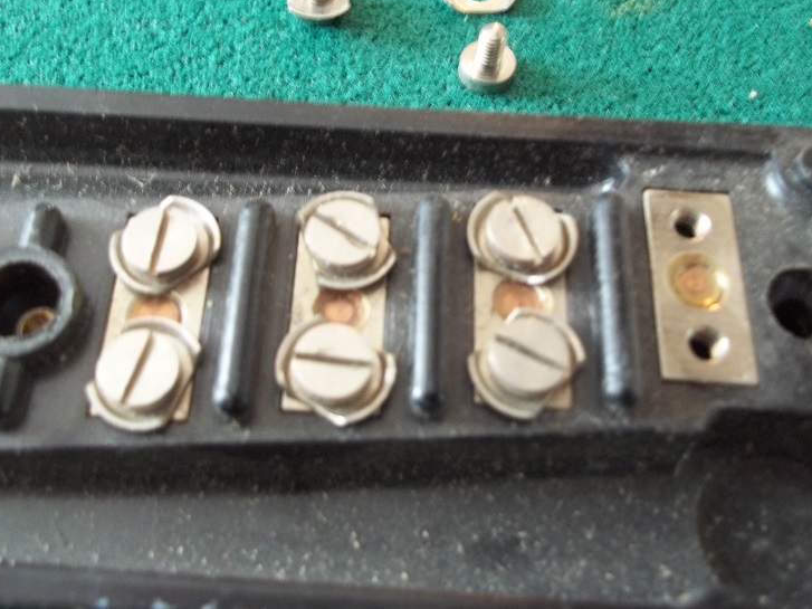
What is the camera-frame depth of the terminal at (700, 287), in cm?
10.1
